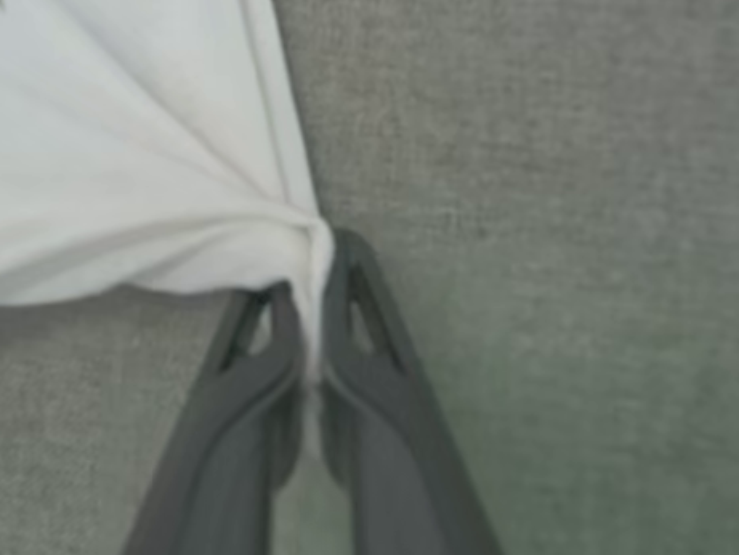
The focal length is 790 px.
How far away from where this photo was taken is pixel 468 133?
129 millimetres

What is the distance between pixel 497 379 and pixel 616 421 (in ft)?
0.061

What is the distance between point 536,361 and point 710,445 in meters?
0.028

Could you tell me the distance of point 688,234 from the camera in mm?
126

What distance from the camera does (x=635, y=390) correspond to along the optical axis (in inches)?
4.92

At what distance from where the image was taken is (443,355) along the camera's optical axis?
12.7 centimetres

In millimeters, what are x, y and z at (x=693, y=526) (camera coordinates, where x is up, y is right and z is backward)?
(-37, 48, -123)

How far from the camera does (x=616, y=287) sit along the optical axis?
0.126 meters

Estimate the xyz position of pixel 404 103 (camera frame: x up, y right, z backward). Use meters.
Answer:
(0.029, 0.006, -0.130)

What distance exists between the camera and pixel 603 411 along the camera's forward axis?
12.5 cm

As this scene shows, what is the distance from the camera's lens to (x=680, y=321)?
0.410 feet

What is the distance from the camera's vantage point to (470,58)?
130 mm

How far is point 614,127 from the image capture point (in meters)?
0.128

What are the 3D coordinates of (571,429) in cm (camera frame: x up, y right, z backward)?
(-2.3, 3.1, -12.5)
